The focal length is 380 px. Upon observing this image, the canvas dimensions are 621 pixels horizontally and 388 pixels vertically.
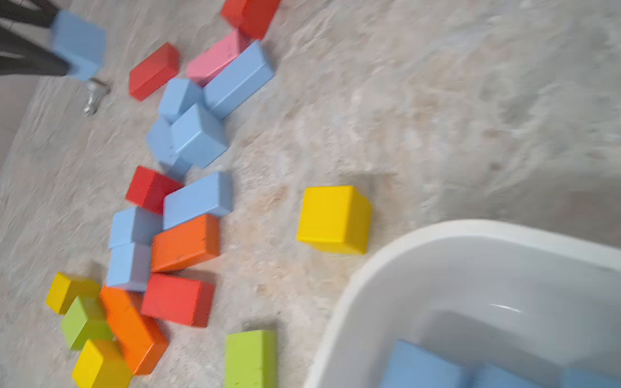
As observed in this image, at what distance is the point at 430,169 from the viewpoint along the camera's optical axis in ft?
0.708

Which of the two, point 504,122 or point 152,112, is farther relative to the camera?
point 152,112

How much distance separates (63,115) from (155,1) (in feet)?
0.659

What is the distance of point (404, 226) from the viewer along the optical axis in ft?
0.698

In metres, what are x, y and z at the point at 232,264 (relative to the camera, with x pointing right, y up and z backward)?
(-0.057, -0.049, -0.273)

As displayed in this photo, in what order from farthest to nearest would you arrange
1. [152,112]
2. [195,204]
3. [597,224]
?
[152,112] > [195,204] > [597,224]

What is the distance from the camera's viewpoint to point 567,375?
130mm

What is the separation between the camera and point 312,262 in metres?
0.237

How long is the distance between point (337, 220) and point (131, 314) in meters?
0.196

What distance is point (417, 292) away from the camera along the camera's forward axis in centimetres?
16.8

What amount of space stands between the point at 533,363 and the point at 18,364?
487 mm

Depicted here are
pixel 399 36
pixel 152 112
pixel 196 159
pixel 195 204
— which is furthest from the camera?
pixel 152 112

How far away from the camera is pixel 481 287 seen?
170mm

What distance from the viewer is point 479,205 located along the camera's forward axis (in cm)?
19.4

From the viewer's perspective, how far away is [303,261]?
9.48 inches

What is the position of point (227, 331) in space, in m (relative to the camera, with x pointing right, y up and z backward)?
(-0.058, -0.089, -0.255)

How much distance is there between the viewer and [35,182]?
0.521m

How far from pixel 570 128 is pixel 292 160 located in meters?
0.165

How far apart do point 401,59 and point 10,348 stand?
1.632 feet

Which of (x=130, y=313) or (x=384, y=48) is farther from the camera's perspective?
(x=130, y=313)

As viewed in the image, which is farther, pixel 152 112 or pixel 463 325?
pixel 152 112

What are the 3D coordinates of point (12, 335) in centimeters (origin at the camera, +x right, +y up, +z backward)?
(-34.5, -15.3, -42.3)

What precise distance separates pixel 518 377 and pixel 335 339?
0.248 ft
